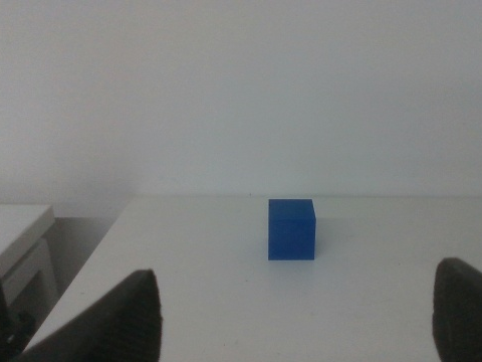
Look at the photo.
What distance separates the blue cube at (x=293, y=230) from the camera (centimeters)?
Estimated at 48 centimeters.
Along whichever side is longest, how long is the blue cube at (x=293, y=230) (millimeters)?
About 69 millimeters.
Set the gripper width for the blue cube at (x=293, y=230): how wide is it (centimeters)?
About 5 centimeters across.
